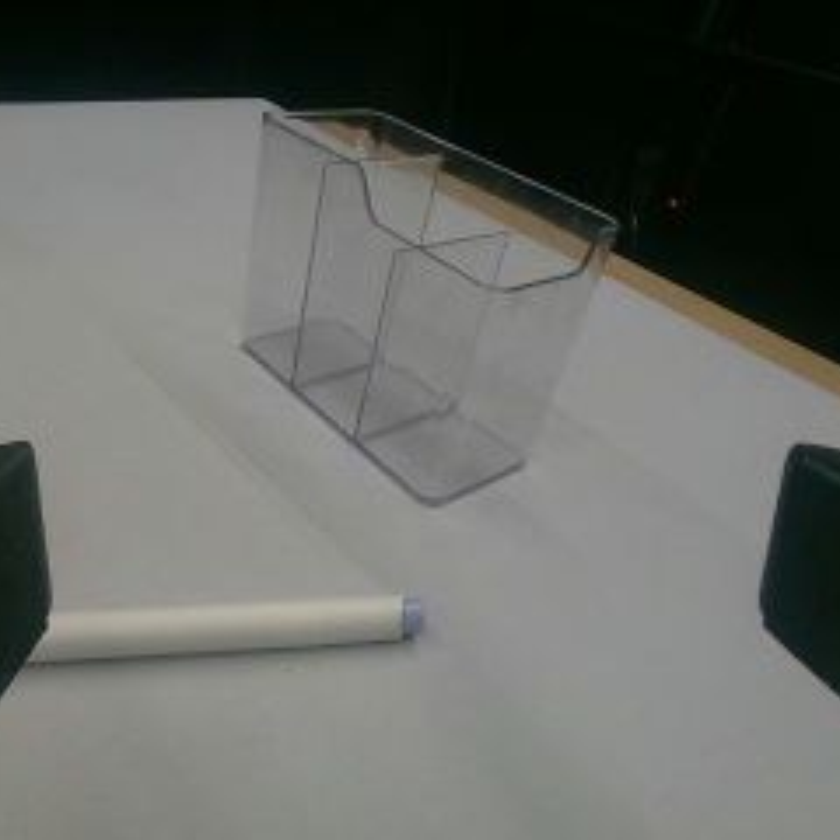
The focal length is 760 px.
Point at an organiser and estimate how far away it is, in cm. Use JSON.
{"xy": [428, 260], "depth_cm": 23.8}
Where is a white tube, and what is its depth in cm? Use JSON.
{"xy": [113, 635], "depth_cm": 19.6}
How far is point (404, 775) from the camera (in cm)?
18.6
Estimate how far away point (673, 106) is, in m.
1.991
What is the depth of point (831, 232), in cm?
179.9
